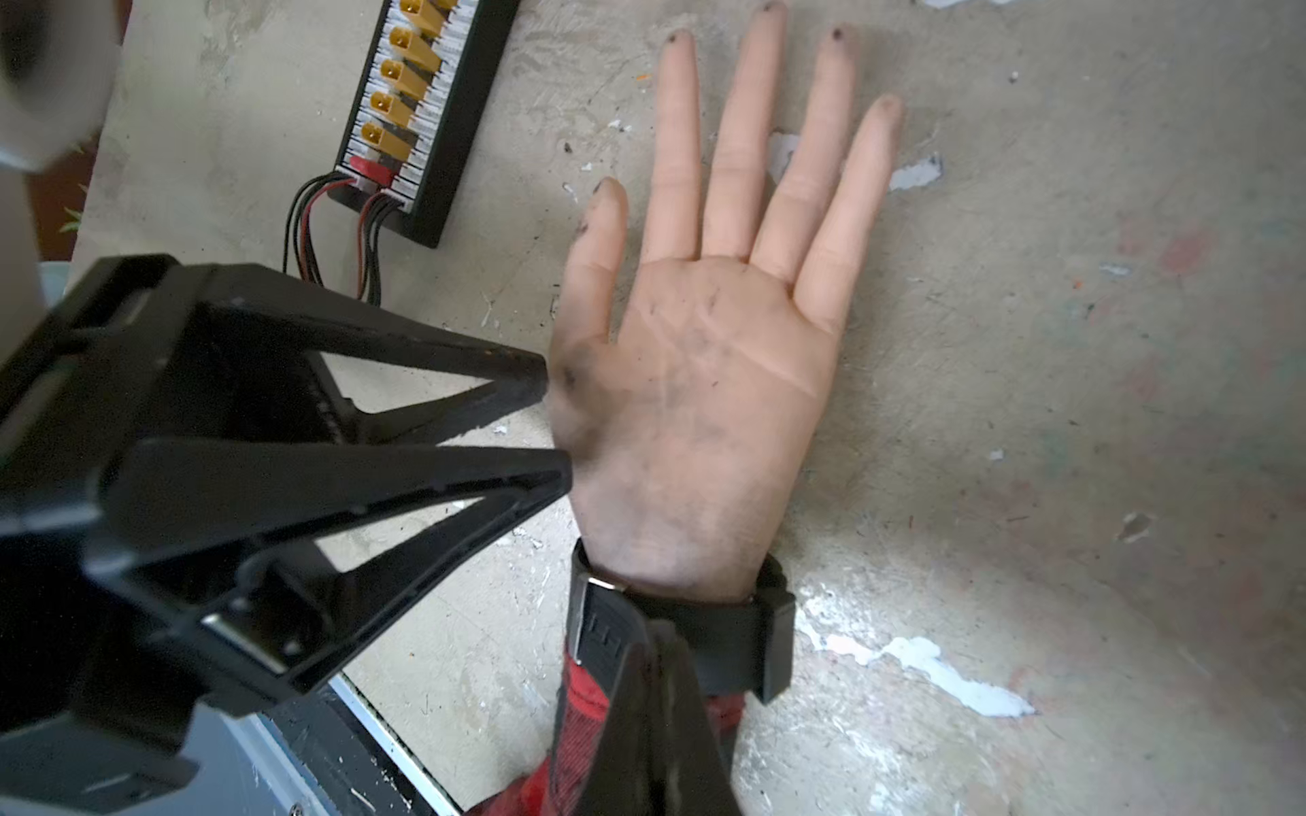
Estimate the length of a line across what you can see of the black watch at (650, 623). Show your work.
Physical size ~ 6.4 cm
Edges: (567, 616), (793, 635)
Apparent size = sqrt((793 - 567)**2 + (635 - 616)**2) = 227 px
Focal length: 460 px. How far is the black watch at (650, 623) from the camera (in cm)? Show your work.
Distance = focal length * physical size / apparent size = 460 * 6.4 / 227 = 13.0 cm
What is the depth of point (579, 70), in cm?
20.5
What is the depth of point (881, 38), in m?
0.160
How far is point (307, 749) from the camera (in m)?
0.266
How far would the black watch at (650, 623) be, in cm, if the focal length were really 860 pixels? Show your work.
Distance = focal length * physical size / apparent size = 860 * 6.4 / 227 = 24.2 cm
